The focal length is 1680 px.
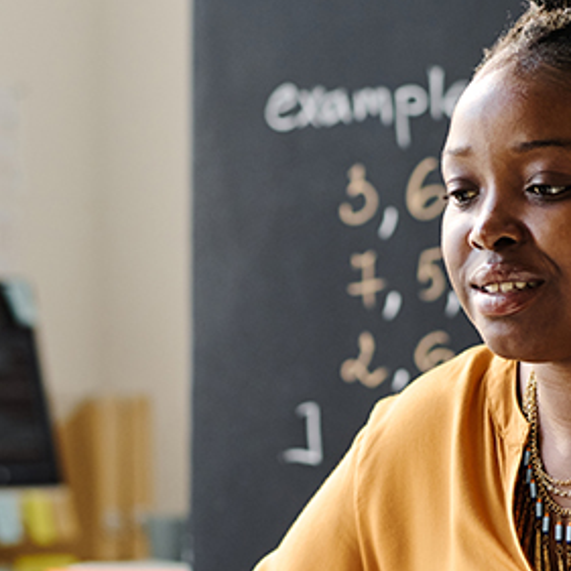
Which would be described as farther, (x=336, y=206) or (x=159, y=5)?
(x=159, y=5)

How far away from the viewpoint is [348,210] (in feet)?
7.42

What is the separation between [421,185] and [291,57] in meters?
0.26

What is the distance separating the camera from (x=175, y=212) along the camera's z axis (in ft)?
12.4

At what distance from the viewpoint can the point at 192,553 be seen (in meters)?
2.33

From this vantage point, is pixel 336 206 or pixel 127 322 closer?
pixel 336 206

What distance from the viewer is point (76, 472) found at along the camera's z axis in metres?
3.54

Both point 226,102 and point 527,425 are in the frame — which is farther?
point 226,102

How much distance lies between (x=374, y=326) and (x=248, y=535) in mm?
336

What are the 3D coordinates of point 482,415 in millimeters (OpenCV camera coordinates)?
(185, 122, 1577)

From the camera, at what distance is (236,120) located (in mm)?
2338

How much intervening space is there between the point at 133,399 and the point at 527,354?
7.14ft

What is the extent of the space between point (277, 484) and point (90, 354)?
163cm

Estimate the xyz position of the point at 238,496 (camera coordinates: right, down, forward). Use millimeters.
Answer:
(-64, 289, 2298)

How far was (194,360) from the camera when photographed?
234 cm

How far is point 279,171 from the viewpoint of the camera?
2308 millimetres

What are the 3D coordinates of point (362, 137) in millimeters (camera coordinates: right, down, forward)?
(104, -199, 2260)

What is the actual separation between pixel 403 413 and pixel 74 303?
7.51 feet

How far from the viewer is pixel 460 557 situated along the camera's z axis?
1486 mm

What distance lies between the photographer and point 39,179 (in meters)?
3.76

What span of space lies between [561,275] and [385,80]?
0.85m

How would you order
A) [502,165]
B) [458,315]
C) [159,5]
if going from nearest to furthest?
[502,165]
[458,315]
[159,5]

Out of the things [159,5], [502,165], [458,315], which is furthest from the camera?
[159,5]
